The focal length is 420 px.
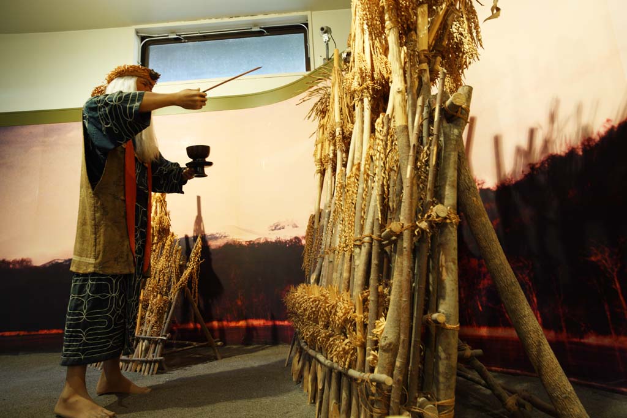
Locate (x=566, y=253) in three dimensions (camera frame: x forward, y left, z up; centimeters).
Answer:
(194, -117, -21)

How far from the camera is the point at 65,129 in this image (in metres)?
3.95

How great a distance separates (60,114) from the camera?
13.0 ft

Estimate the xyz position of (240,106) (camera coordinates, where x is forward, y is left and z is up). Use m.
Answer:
(3.87, 0.67, 0.95)

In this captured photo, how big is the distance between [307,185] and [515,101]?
1.82 metres

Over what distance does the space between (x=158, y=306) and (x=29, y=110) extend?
2555 mm

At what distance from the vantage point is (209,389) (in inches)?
88.2

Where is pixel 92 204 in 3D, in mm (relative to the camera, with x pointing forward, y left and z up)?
(1981, 1042, 20)

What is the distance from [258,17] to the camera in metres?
4.11

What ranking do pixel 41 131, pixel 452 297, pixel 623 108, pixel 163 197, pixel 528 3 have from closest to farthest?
pixel 452 297 → pixel 623 108 → pixel 528 3 → pixel 163 197 → pixel 41 131

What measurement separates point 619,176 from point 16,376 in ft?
12.2

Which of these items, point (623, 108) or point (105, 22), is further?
point (105, 22)

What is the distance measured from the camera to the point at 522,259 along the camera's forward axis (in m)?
2.12

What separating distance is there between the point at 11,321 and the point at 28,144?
1619 millimetres

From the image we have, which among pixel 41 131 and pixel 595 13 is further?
pixel 41 131

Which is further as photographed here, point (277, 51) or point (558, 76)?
point (277, 51)

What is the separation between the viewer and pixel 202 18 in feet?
13.6

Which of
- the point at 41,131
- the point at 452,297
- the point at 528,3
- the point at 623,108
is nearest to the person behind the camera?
the point at 452,297

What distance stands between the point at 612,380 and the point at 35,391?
2.89 m

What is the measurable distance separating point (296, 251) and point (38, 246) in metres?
2.36

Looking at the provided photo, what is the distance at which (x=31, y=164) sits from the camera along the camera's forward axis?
3.92m

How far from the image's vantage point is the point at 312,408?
1.85 meters

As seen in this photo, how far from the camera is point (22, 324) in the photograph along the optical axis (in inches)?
145
